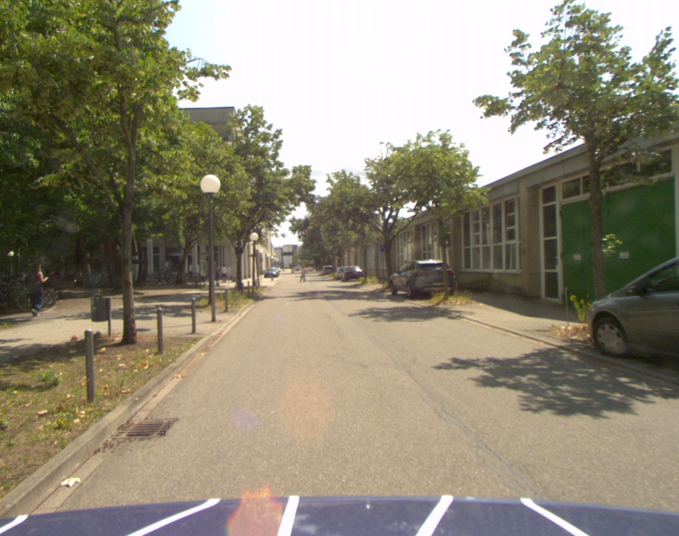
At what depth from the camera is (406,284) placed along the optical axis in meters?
20.7

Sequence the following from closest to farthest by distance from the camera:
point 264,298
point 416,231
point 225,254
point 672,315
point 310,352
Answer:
1. point 672,315
2. point 310,352
3. point 264,298
4. point 416,231
5. point 225,254

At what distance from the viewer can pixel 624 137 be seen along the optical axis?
8.49 metres

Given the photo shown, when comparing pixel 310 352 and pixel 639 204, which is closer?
pixel 310 352

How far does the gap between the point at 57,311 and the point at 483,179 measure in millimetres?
15365

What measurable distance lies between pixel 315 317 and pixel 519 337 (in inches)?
246

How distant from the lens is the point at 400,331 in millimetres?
11375

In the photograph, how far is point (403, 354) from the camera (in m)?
8.56

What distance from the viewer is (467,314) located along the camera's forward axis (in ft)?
48.4

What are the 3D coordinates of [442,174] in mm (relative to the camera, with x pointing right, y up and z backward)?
(3292, 3058, -15360)

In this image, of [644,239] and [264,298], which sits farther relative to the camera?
[264,298]

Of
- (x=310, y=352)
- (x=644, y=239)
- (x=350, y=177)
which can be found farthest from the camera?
(x=350, y=177)

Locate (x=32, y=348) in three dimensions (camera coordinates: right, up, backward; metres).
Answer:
(-6.08, -1.57, -8.33)

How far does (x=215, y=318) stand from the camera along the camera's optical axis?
12.6 meters

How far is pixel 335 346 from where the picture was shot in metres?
9.41

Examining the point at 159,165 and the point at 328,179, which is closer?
the point at 159,165

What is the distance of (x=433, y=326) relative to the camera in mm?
12241

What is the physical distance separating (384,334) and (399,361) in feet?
9.66

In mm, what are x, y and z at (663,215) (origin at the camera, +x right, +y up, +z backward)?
(7829, 1280, -12009)

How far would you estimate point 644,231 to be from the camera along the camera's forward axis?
1261 cm

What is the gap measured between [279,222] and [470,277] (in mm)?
15226

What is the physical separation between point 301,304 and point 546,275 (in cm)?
942

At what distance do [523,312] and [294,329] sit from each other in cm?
803
